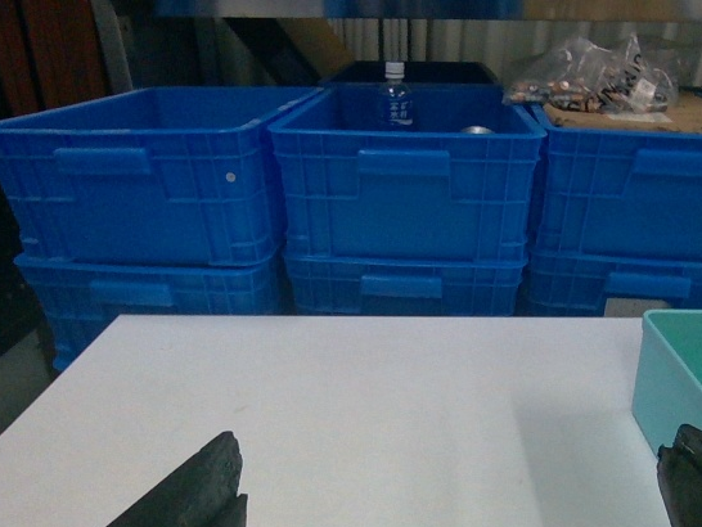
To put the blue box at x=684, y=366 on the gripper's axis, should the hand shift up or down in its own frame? Down.
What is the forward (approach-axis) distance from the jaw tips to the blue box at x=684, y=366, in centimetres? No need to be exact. 23 cm.
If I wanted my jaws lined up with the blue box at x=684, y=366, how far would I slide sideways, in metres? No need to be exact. Right: 0.19 m.
